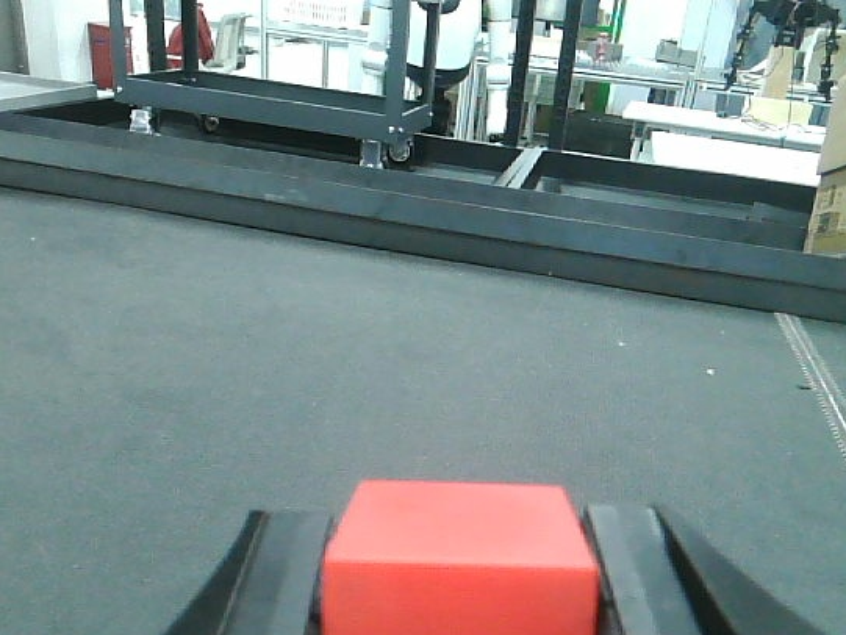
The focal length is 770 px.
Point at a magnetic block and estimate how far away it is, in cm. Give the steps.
Pixel: (460, 587)
Endpoints: (322, 615), (595, 615)
Apparent size = 595 - 322 = 273 px
Physical size: about 3.1 cm
Distance = focal length * physical size / apparent size = 770 * 3.1 / 273 = 8.7 cm
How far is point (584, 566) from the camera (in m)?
0.090
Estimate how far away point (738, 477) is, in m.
0.609
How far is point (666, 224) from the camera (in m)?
1.165
